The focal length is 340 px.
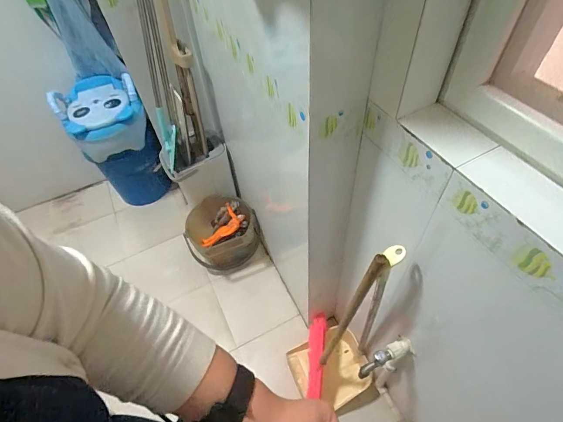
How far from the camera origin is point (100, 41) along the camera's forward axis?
151.9 centimetres

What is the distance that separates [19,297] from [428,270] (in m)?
0.72

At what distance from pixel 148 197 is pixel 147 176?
0.15 meters

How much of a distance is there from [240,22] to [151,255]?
990 millimetres

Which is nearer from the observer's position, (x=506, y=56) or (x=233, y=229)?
(x=506, y=56)

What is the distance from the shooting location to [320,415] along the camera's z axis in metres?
0.38

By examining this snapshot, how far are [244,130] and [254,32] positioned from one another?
0.34m

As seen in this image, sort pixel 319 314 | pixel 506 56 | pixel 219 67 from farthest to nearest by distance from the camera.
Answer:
pixel 319 314 → pixel 219 67 → pixel 506 56

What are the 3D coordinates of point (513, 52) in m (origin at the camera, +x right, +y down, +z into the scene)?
(0.286, -0.196, 0.418)

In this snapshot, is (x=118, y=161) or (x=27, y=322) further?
(x=118, y=161)

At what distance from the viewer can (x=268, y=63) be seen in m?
1.32

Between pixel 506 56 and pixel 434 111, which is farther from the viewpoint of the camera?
pixel 434 111

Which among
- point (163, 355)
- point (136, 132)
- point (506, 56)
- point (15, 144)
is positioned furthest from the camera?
point (15, 144)

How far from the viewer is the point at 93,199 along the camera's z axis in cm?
174.8

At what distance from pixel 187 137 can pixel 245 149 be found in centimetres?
24.2

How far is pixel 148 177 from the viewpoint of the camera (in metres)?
1.60

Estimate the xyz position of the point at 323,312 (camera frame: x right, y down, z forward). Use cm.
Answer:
(14.2, 34.7, 116.1)

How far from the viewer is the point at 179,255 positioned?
57.66 inches

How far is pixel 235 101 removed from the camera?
1190mm

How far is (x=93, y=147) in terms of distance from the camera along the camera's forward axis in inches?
57.00

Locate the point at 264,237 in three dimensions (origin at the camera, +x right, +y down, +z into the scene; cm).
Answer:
(-7.2, 11.0, 141.9)

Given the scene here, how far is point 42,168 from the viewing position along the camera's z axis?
5.212 ft

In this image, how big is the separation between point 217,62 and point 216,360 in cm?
90.8
